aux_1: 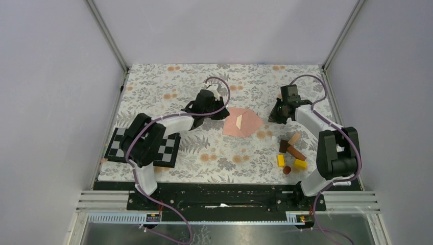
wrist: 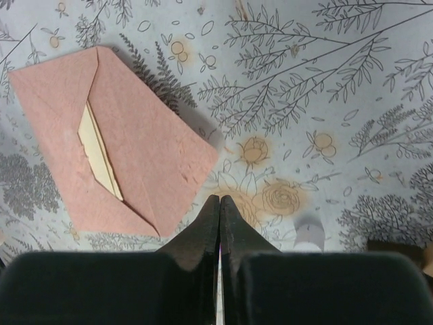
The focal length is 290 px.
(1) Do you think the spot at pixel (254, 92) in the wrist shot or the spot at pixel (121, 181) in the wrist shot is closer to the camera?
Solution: The spot at pixel (254, 92) in the wrist shot
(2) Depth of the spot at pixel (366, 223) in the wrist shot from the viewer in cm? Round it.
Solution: 19 centimeters
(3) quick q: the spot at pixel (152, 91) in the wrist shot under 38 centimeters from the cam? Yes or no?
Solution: Yes
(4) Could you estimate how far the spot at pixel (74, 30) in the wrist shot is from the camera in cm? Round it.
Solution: 21 centimeters
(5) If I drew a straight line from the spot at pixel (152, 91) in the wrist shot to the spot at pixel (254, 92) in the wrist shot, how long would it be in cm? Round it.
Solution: 7 centimeters
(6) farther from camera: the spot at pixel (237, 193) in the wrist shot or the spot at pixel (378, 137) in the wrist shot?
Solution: The spot at pixel (237, 193) in the wrist shot
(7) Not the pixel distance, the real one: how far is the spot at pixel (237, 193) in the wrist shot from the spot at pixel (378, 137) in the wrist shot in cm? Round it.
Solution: 10 centimeters
